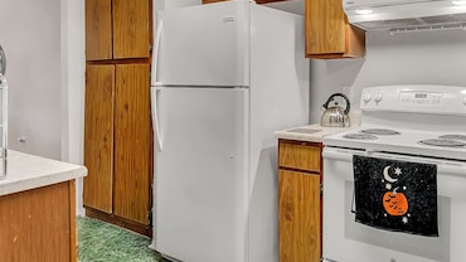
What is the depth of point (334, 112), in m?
2.602
